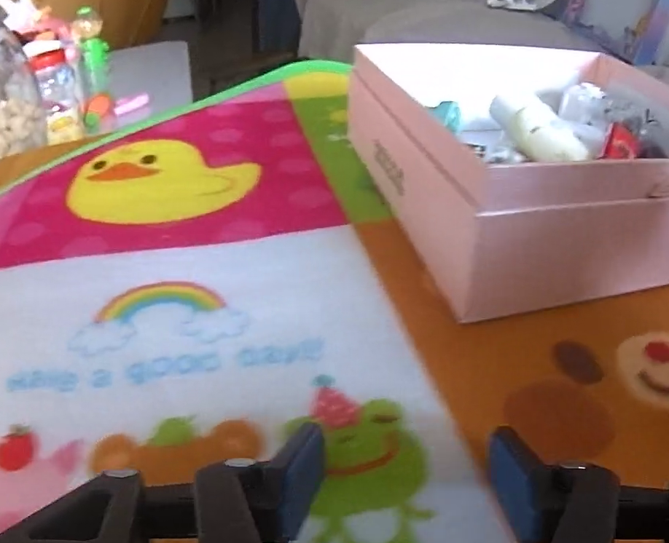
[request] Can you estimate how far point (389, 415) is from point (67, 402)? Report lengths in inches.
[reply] approx 4.7 inches
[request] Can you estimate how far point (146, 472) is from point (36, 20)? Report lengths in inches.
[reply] approx 45.4 inches
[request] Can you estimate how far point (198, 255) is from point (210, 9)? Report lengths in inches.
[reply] approx 153.9 inches
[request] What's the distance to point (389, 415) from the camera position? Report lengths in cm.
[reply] 17.9 centimetres from the camera.
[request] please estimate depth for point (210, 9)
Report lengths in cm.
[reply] That's 357.0 centimetres.
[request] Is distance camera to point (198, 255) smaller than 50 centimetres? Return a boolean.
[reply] True
